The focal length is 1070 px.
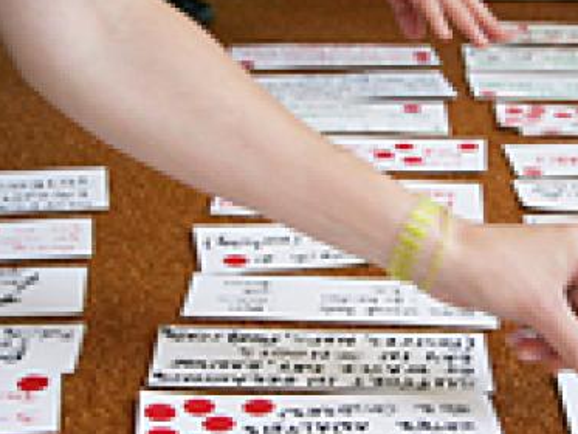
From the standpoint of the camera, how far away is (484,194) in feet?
3.82

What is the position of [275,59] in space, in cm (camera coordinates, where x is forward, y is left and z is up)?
(146, 2, 22)

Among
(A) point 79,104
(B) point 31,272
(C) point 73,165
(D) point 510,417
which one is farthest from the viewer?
(C) point 73,165

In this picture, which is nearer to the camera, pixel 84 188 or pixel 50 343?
pixel 50 343

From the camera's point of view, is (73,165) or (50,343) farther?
(73,165)

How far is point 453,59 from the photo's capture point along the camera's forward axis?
149cm

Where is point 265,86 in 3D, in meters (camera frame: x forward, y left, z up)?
(1.38, 0.03, 0.17)

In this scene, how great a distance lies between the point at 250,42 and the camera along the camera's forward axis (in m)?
1.53

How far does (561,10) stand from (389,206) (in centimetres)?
108

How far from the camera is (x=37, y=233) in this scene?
1065 mm

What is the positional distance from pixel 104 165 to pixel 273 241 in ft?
0.87

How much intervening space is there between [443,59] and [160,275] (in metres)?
0.64

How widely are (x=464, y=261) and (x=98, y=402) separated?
33 cm

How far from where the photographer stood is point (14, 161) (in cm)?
121

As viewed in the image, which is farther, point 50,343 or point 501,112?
point 501,112

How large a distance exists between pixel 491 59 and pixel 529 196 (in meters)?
0.38

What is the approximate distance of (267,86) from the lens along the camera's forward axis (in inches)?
54.2

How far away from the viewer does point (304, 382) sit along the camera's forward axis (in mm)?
863

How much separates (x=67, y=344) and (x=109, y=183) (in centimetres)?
30

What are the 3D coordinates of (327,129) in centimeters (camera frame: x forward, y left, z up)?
(127, -5, 10)

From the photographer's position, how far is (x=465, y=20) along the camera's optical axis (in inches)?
39.1

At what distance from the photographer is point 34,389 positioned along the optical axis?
2.80ft

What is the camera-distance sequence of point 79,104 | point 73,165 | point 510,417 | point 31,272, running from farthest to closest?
point 73,165, point 31,272, point 510,417, point 79,104
